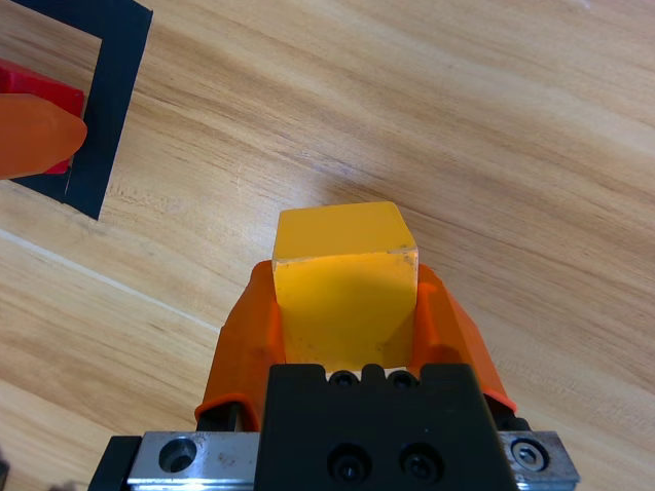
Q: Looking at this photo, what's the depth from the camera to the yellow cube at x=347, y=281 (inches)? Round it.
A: 5
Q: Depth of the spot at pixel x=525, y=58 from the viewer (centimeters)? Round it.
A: 16
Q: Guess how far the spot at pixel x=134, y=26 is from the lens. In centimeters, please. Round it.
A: 18
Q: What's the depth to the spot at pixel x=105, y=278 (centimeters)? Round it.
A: 21
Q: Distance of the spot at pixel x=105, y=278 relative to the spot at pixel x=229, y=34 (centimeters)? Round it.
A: 14
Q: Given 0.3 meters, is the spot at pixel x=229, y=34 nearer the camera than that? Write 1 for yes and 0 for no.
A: 1
